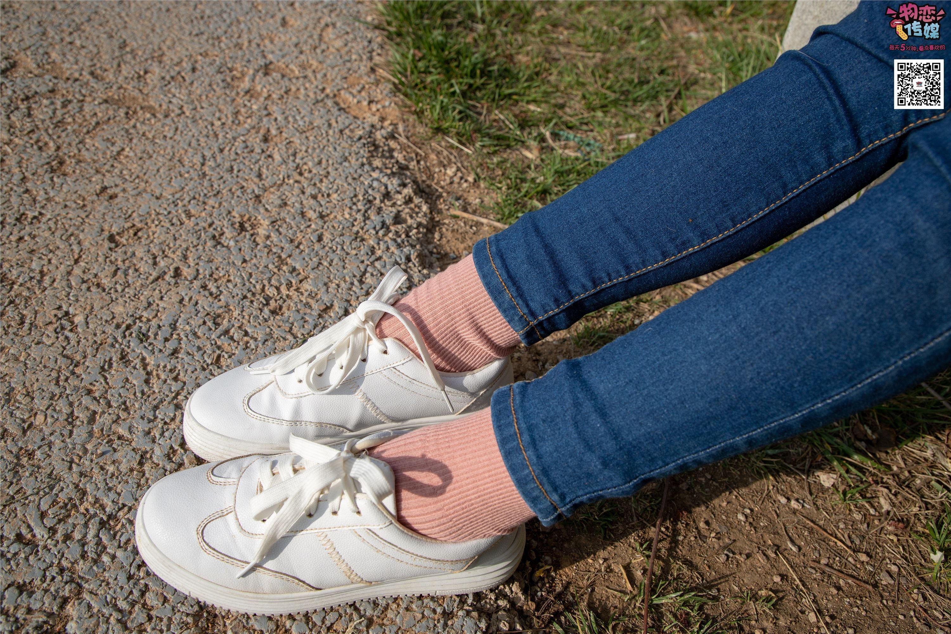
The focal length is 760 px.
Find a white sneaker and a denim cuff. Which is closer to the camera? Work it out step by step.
White sneaker: at (303, 534), depth ≈ 50.1 cm
Denim cuff: at (521, 457), depth ≈ 44.4 cm
Comparison: 44.4 < 50.1
Closer to the camera: denim cuff
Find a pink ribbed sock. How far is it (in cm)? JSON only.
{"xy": [454, 481], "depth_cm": 47.8}
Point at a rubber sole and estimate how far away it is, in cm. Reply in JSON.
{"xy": [338, 596], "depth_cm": 52.4}
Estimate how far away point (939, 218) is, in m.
0.358
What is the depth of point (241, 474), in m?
0.525
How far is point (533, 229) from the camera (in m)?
0.519
